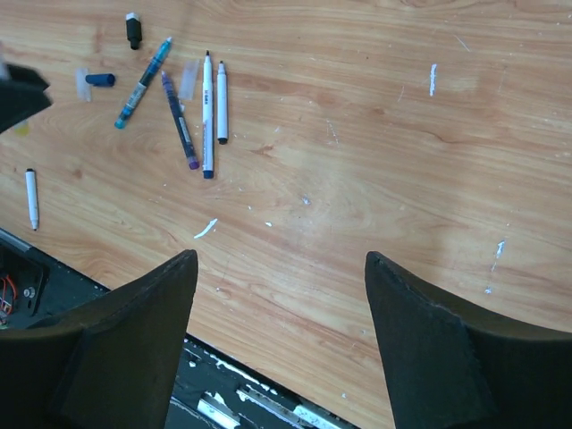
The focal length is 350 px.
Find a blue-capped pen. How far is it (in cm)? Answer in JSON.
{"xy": [162, 54], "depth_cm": 38.6}
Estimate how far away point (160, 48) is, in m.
0.385
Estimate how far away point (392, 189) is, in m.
0.289
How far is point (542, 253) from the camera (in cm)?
24.7
